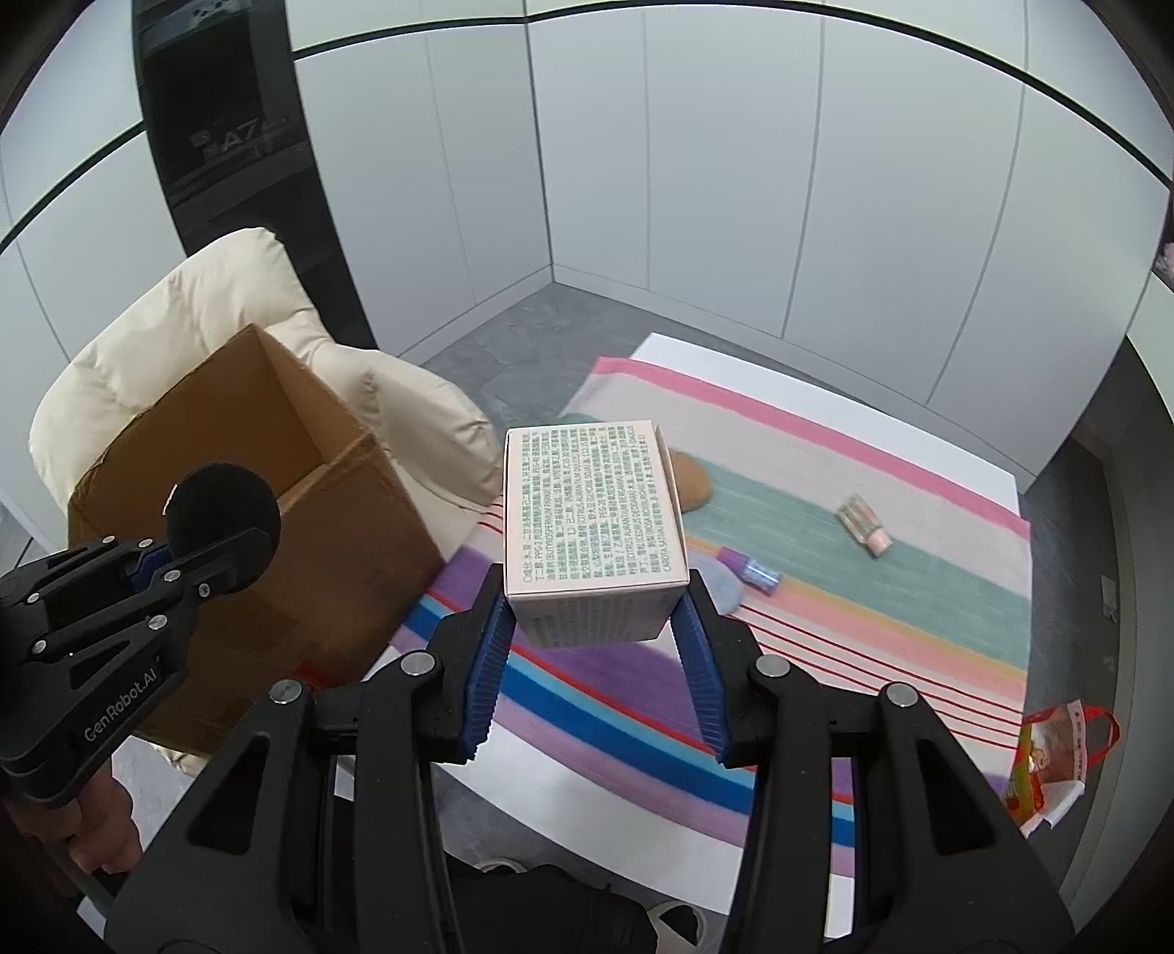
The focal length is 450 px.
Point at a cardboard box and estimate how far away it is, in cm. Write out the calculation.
Pixel: (596, 568)
Endpoints: (505, 539), (681, 528)
Apparent size = √((681 − 505)² + (539 − 528)²) = 176 px
Real size ≈ 4.2 cm
Distance = focal length × real size ÷ apparent size = 450 × 4.2 ÷ 176 = 10.7 cm
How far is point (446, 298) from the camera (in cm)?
130.4
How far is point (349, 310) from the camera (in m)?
1.05
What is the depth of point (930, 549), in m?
0.35
